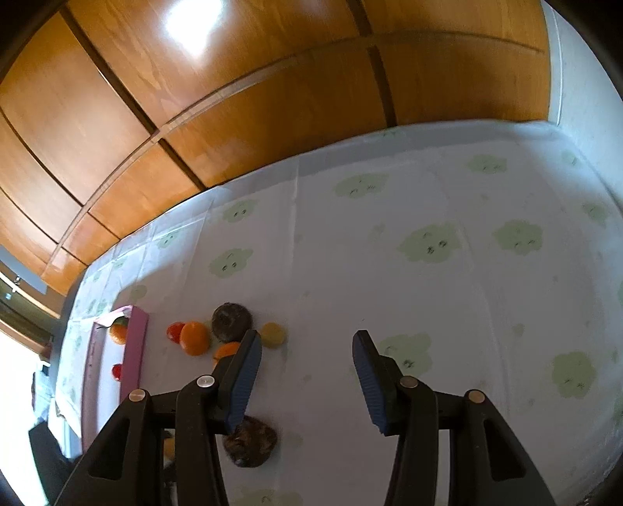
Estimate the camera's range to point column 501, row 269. About 0.169 m.
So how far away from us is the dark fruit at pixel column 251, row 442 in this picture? About 0.151 m.
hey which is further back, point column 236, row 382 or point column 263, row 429 Point column 263, row 429.
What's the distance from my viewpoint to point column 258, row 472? About 0.153 m.
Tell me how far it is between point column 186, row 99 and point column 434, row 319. About 0.452 m.
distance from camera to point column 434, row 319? About 0.177 m.
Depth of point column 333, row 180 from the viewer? About 0.305 m.
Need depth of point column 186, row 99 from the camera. About 0.278 m.
